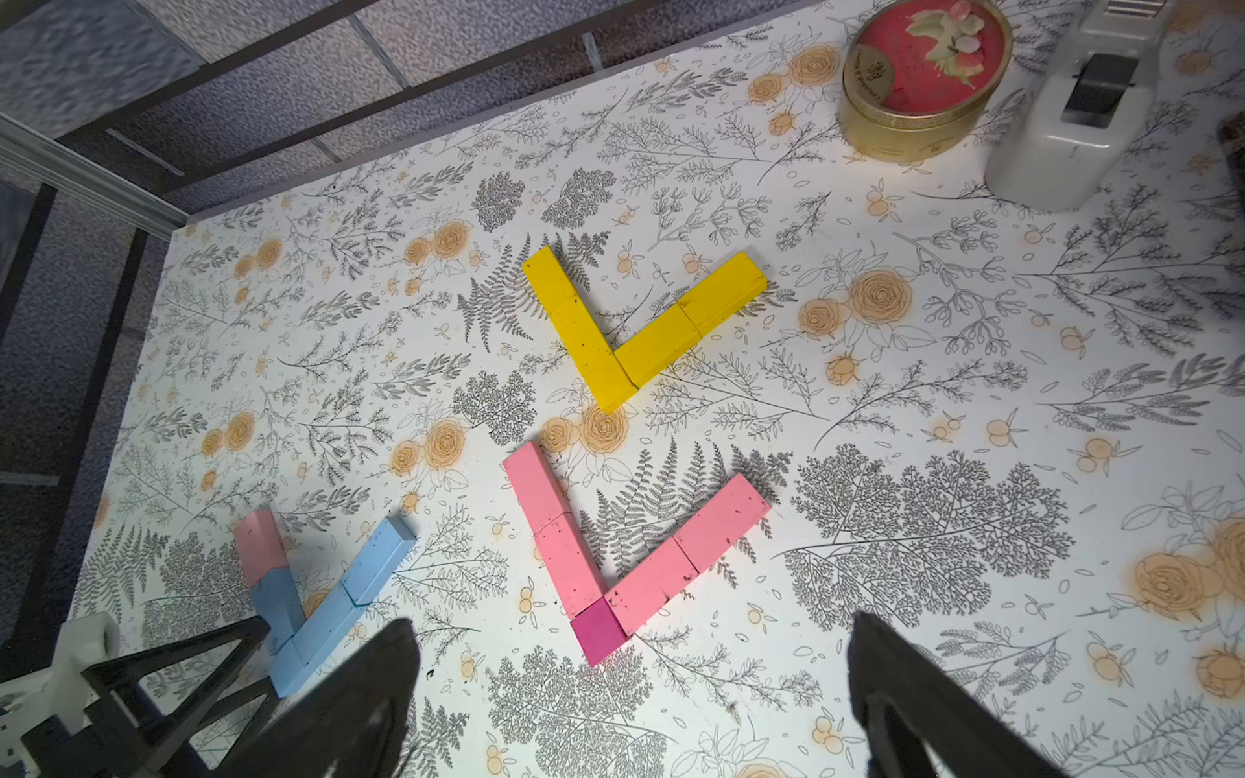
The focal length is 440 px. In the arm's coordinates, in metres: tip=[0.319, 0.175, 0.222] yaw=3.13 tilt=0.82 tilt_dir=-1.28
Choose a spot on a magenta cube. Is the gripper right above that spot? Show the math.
Magenta cube: pixel (600, 633)
Where the gripper would land: (730, 577)
Error right in the image ~ -0.085 m
Error up in the image ~ -0.034 m
Image right, in the arm's axes = (cos(yaw), sin(yaw)) = (cos(3.13), sin(3.13)) = (-1.000, 0.012)
Image up, in the arm's axes = (-sin(yaw), cos(yaw)) = (-0.012, -1.000)
Move = error right * image right + error up * image up = -0.085 * (-1.000, 0.012) + (-0.034) * (-0.012, -1.000) = (0.085, 0.033) m
Target = tip + move = (0.319, 0.175) + (0.085, 0.033) = (0.404, 0.208) m
Length of the move = sqrt(0.085**2 + 0.033**2) = 0.091 m
Lined up (within 0.02 m)? 0.091 >= 0.02, so no
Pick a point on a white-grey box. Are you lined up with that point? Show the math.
White-grey box: pixel (1070, 114)
Where the gripper would land: (730, 577)
Error right in the image ~ 0.218 m
Error up in the image ~ 0.248 m
Image right, in the arm's axes = (cos(yaw), sin(yaw)) = (cos(3.13), sin(3.13)) = (-1.000, 0.012)
Image up, in the arm's axes = (-sin(yaw), cos(yaw)) = (-0.012, -1.000)
Move = error right * image right + error up * image up = 0.218 * (-1.000, 0.012) + 0.248 * (-0.012, -1.000) = (-0.221, -0.245) m
Target = tip + move = (0.319, 0.175) + (-0.221, -0.245) = (0.098, -0.070) m
Length of the move = sqrt((-0.221)**2 + (-0.245)**2) = 0.330 m
Lined up (within 0.02 m)? 0.330 >= 0.02, so no
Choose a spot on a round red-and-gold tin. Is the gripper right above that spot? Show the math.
Round red-and-gold tin: pixel (924, 74)
Where the gripper would land: (730, 577)
Error right in the image ~ 0.152 m
Error up in the image ~ 0.305 m
Image right, in the arm's axes = (cos(yaw), sin(yaw)) = (cos(3.13), sin(3.13)) = (-1.000, 0.012)
Image up, in the arm's axes = (-sin(yaw), cos(yaw)) = (-0.012, -1.000)
Move = error right * image right + error up * image up = 0.152 * (-1.000, 0.012) + 0.305 * (-0.012, -1.000) = (-0.156, -0.303) m
Target = tip + move = (0.319, 0.175) + (-0.156, -0.303) = (0.163, -0.128) m
Length of the move = sqrt((-0.156)**2 + (-0.303)**2) = 0.341 m
Lined up (within 0.02 m)? 0.341 >= 0.02, so no
